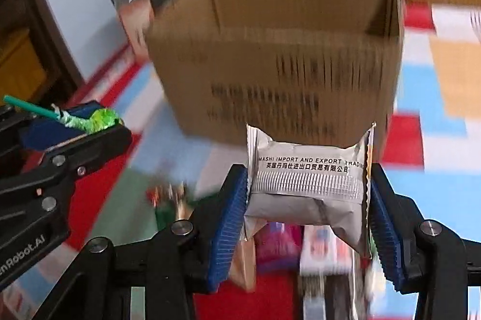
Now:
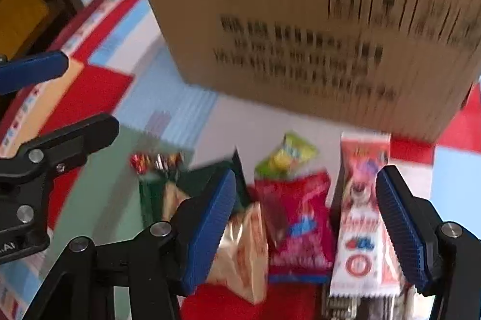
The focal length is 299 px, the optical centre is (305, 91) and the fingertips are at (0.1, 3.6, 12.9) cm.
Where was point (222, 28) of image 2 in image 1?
[211, 94]
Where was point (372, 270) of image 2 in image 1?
[330, 252]
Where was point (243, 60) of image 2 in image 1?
[228, 116]
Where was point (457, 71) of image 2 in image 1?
[372, 108]
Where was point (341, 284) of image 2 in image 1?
[307, 264]
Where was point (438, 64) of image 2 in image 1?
[357, 106]
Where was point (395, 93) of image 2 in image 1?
[334, 130]
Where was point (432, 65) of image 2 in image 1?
[353, 107]
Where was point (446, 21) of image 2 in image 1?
[353, 76]
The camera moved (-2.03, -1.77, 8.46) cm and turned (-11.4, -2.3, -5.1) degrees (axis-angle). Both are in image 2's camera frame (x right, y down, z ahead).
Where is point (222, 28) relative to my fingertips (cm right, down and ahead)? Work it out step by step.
In image 1: (211, 94)
Lens distortion: small
Without the rotation = (211, 94) rotated by (11.4, 2.3, 5.1) degrees = (225, 26)
Shift in x = 225 - 222 = 3 px, too small to triangulate
Depth by eye: about 18.9 cm
Right of the camera: about -5.5 cm
Down from the camera: about -4.2 cm
Offset = (right, down, depth) - fingertips = (-5.5, -4.2, 18.9) - (0.1, 3.6, 12.9) = (-5.6, -7.8, 6.0) cm
Between the fingers? no
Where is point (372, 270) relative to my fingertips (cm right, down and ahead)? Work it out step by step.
In image 1: (330, 252)
Lens distortion: large, but it mostly cancels out here
Without the rotation = (330, 252) rotated by (11.4, 2.3, 5.1) degrees = (329, 184)
Shift in y = 184 - 270 = -86 px
Pixels from centre = 184 - 91 = 93 px
Depth = (focal length * move down - pixels from centre * move ahead) / shift = (299 * (-1.77) - 93 * 8.46) / (-86) = (-529.23 - 786.78) / (-86) = -1316.01 / (-86) = 15.3 cm
Right of the camera: about 4.1 cm
Down from the camera: about 10.8 cm
Offset = (right, down, depth) - fingertips = (4.1, 10.8, 15.3) - (0.1, 3.6, 12.9) = (4.0, 7.2, 2.4) cm
Between the fingers? no
